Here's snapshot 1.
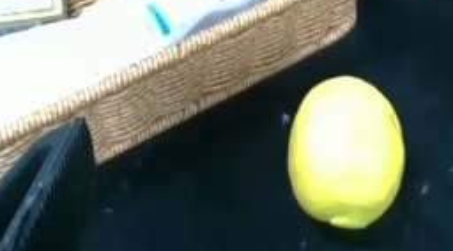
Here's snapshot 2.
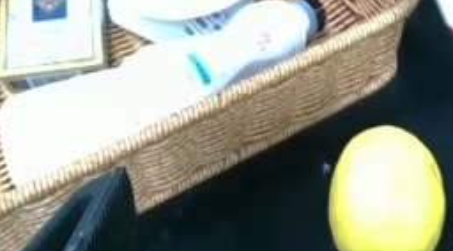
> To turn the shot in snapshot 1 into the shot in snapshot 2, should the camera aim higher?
yes
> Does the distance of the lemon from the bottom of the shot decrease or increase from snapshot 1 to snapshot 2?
decrease
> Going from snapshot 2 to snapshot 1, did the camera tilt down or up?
down
